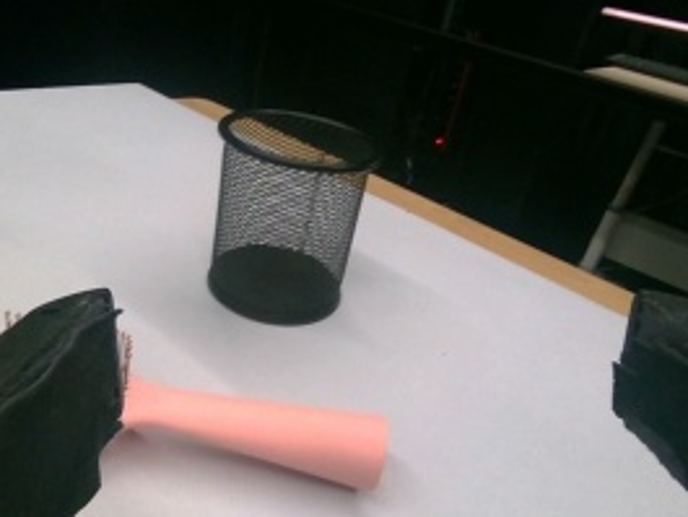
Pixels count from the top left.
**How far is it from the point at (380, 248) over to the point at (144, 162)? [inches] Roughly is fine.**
9 inches

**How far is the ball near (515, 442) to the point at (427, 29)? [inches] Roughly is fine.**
I can't spot any ball.

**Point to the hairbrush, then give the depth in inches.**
(263, 432), 8 inches

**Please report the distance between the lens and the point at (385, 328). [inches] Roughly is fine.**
13 inches

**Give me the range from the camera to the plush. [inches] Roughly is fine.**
The camera can't see the plush from here.

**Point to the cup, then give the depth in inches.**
(286, 211), 11 inches

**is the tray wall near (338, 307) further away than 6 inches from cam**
I can't spot any tray wall.

